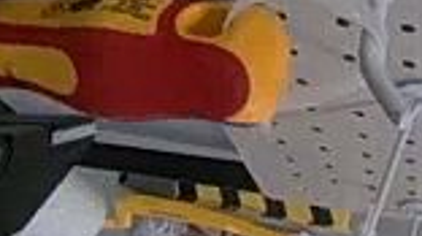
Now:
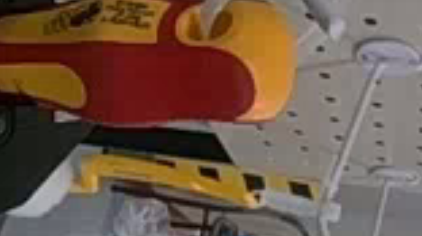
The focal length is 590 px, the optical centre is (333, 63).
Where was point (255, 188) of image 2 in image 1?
[291, 231]
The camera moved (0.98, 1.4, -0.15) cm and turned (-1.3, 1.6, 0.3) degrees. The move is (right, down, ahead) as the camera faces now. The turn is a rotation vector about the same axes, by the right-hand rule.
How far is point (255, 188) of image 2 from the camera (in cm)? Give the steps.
Same point in image 1: (291, 231)
Lens distortion: small
Corrected for the turn = (291, 231) rotated by (1.3, -1.6, -0.3) degrees = (276, 217)
Parallax in y = 217 - 188 = 29 px
Pixels from centre = 217 - 63 = 154 px
Depth = (focal length * move down - pixels from centre * move ahead) / parallax = (590 * 1.4 - 154 * (-0.15)) / 29 = (826 - (-23.1)) / 29 = 849.1 / 29 = 29.3 cm
